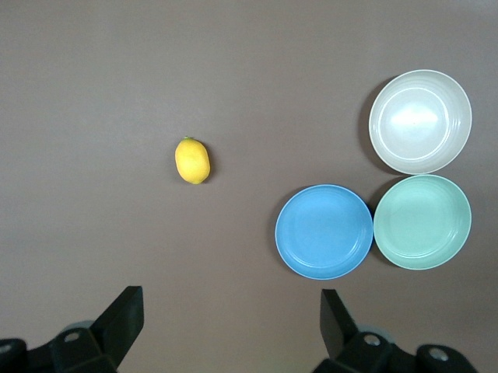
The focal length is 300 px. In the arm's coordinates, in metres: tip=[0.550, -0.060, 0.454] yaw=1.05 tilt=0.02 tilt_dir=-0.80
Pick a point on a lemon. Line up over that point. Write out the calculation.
Lemon: pixel (191, 153)
Going straight down, the gripper lands at: (248, 195)
Gap right in the image ≈ -0.101 m
Gap up in the image ≈ 0.087 m
Image right, in the arm's axes = (cos(yaw), sin(yaw)) = (cos(1.05), sin(1.05)) = (0.498, 0.867)
Image up, in the arm's axes = (-sin(yaw), cos(yaw)) = (-0.867, 0.498)
Move = gap right × image right + gap up × image up = -0.101 × (0.498, 0.867) + 0.087 × (-0.867, 0.498) = (-0.126, -0.044) m
New position = tip + move = (0.550, -0.060) + (-0.126, -0.044) = (0.424, -0.104) m
Length of the move = √((-0.126)² + (-0.044)²) = 0.133 m
Lined up before moving (within 0.02 m)? 0.133 ≥ 0.02, so no
